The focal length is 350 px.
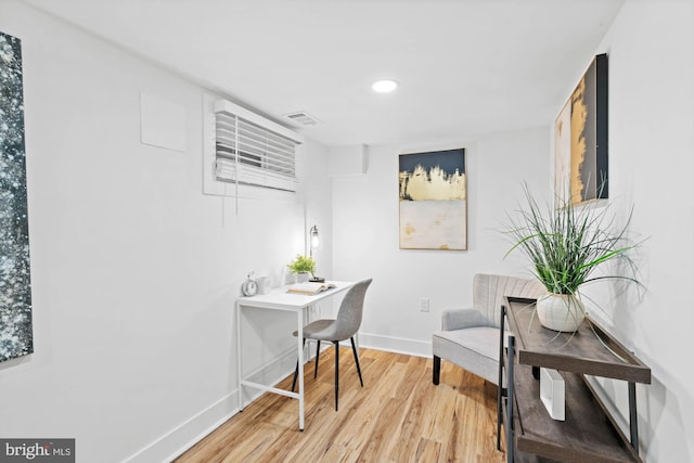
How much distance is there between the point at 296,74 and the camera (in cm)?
197

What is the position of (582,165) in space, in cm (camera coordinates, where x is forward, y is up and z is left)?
(174, 33, -119)

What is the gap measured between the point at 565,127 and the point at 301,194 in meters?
2.15

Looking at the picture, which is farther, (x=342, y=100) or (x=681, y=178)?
(x=342, y=100)

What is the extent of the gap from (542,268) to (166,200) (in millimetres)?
1936

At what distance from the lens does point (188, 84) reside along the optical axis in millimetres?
2082

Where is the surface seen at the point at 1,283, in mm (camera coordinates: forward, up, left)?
(1269, -191, 1270)

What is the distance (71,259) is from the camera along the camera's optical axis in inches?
59.7

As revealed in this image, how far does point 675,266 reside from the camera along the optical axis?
0.96 m

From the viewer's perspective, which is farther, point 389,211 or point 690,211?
point 389,211

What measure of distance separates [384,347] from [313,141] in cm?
229

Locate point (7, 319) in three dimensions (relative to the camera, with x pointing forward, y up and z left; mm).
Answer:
(1285, -327, 1266)

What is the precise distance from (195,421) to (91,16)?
85.5 inches

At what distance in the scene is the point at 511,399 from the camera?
1377 mm

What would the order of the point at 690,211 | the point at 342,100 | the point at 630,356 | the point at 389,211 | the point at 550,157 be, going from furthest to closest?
the point at 389,211
the point at 550,157
the point at 342,100
the point at 630,356
the point at 690,211

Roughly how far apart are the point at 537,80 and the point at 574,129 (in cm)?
38

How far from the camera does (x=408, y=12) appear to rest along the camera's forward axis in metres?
1.40

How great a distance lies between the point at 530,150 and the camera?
3070 millimetres

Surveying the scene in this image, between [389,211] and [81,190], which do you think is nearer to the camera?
[81,190]

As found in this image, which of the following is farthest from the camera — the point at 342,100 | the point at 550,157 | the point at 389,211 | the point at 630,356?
the point at 389,211

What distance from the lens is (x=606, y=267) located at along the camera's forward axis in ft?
4.89

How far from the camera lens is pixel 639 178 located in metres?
1.19

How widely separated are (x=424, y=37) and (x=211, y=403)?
96.3 inches
